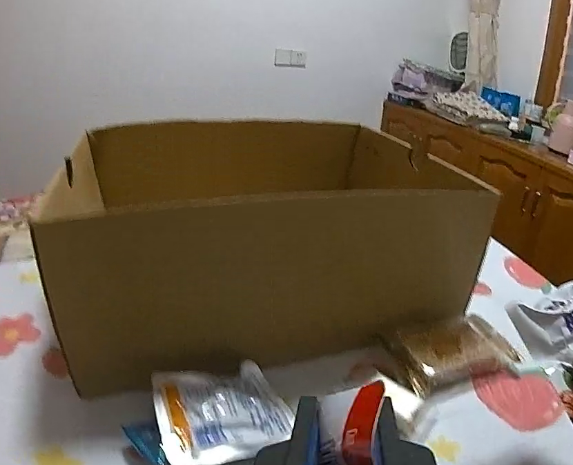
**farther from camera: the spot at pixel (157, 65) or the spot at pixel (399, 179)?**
The spot at pixel (157, 65).

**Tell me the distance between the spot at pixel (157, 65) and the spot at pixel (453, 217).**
Around 1958mm.

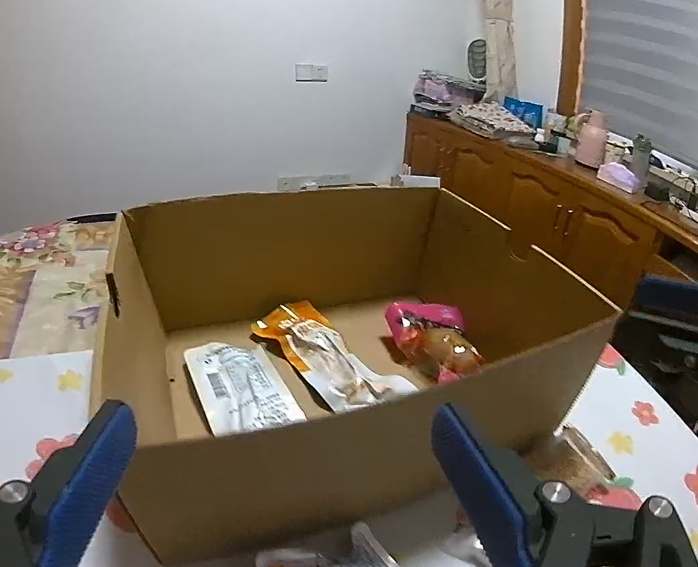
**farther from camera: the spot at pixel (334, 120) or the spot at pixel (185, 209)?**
The spot at pixel (334, 120).

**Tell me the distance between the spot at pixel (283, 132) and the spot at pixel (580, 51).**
Around 1592mm.

